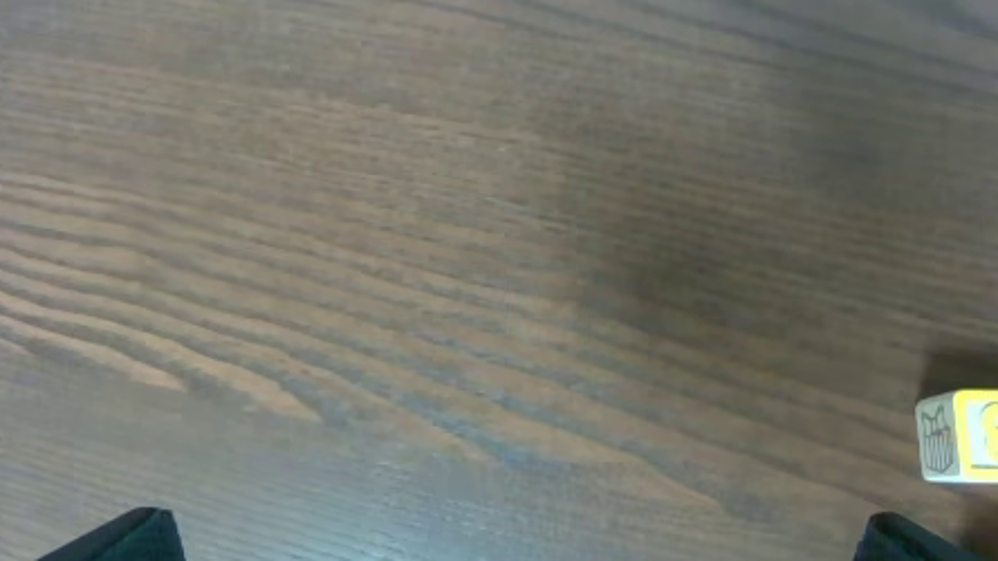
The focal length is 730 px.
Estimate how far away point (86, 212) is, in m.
0.330
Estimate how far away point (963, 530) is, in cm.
26.3
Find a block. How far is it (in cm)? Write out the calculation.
Position in the image: (985, 445)
Opposite edges: (984, 391), (984, 481)
Span in the image = 481 − 391 = 90 px
True span ≈ 3.0 cm
Distance from the camera = focal length × true span / span in the image = 730 × 3.0 / 90 = 24.3 cm
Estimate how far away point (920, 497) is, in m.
0.267
